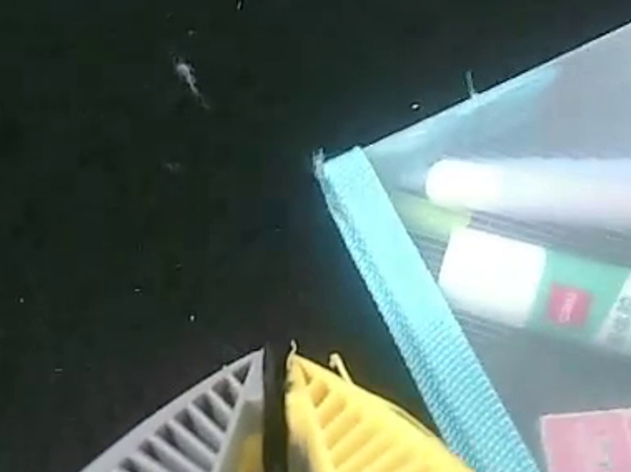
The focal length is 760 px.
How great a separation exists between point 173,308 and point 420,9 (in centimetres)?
13.3

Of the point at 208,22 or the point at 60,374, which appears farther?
the point at 208,22

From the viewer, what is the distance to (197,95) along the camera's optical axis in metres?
0.254

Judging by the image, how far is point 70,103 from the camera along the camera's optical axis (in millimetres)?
261

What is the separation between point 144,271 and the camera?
219 millimetres

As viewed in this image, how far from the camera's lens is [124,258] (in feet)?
0.731

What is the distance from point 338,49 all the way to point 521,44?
6.0cm

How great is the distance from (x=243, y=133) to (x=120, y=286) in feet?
0.204

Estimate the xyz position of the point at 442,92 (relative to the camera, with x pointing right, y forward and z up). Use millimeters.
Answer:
(40, 239, 45)

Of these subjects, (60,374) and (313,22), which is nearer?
(60,374)

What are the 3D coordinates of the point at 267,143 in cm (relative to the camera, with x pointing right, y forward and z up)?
(-1.5, 23.9, 2.9)

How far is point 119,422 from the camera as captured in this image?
195 millimetres

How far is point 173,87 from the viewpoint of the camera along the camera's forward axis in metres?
0.258

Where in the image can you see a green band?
(620, 318)

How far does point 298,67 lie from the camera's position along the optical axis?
0.254 m

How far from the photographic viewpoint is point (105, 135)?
251mm

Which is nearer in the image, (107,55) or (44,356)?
(44,356)

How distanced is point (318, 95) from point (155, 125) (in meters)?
0.054
